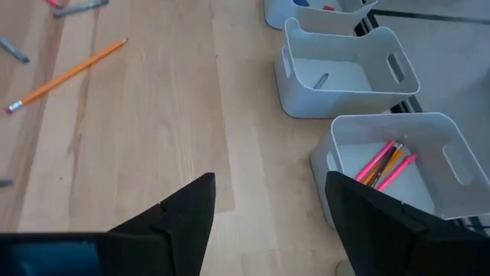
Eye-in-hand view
To point straight at the grey-blue pen seen at column 8, row 46, the robot's hand shifts in its camera picture up.
In the end effector's own frame, reaching the orange pencil seen at column 41, row 91 takes a move of 0.283 m to the left, 0.001 m up and 0.231 m forward.
Lining my fingers up with the grey-blue pen seen at column 8, row 46 takes a sideways move of 0.343 m to the left.
The axial distance from the jaws to the grey-blue pen seen at column 8, row 46 is 0.270 m.
